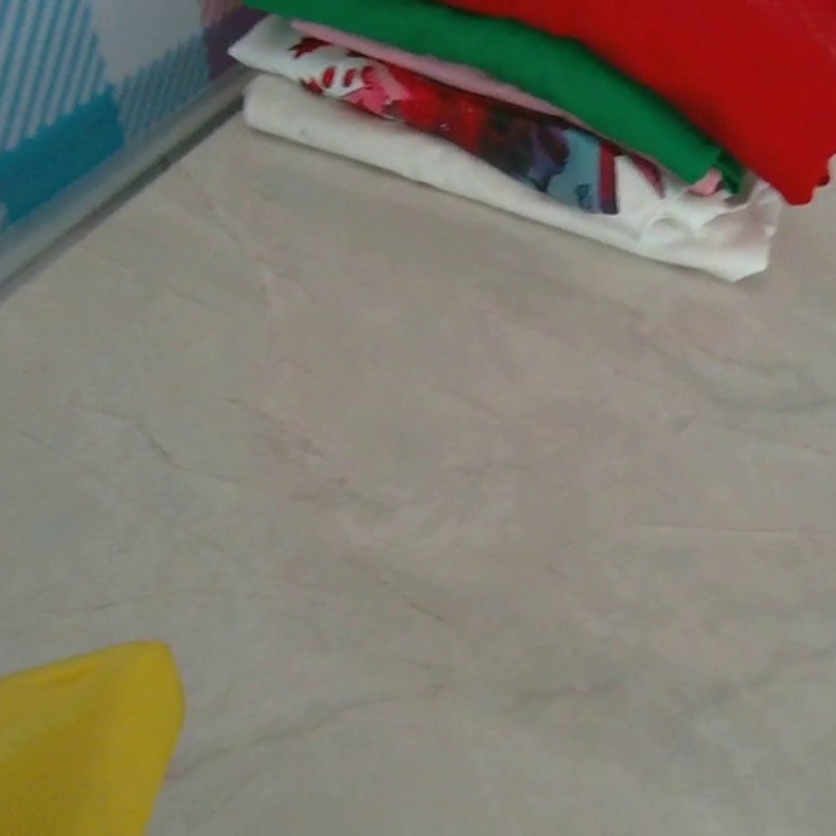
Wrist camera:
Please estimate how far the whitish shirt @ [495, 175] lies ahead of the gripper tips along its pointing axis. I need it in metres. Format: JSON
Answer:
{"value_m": 0.281}
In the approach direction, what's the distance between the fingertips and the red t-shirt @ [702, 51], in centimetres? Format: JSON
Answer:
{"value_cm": 26.1}
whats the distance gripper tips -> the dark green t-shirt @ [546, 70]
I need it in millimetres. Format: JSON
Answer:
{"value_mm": 284}
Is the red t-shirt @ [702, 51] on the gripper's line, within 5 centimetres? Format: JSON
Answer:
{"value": false}
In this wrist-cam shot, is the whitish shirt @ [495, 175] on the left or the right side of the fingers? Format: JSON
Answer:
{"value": "left"}
